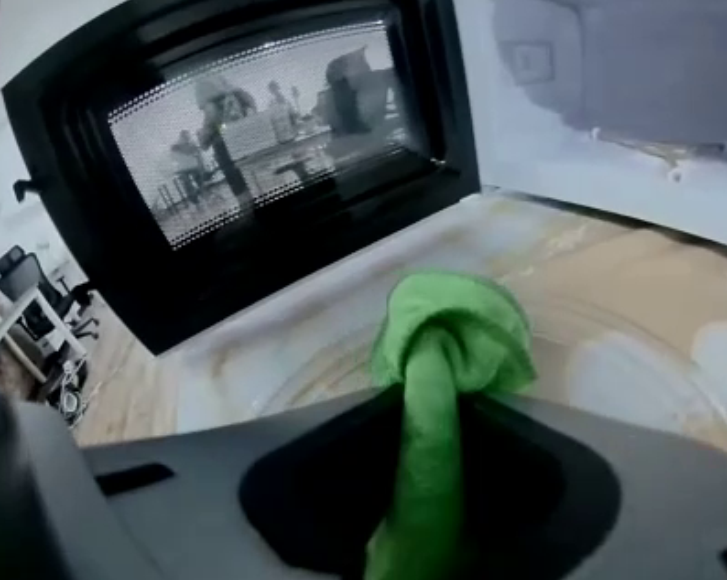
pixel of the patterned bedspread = Not in frame
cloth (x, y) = (440, 337)
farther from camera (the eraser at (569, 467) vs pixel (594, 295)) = Not in view
